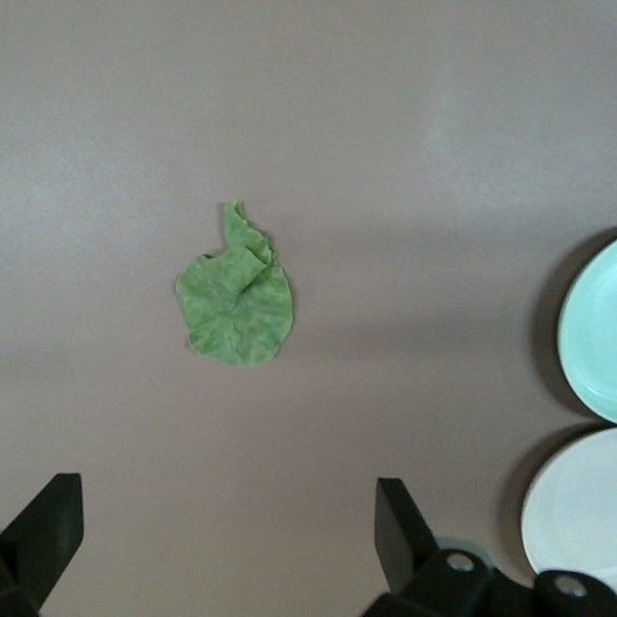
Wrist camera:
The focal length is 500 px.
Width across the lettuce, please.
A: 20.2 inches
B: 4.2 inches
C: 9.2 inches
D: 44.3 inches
B
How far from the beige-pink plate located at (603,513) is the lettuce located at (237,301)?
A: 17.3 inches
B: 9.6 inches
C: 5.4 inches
A
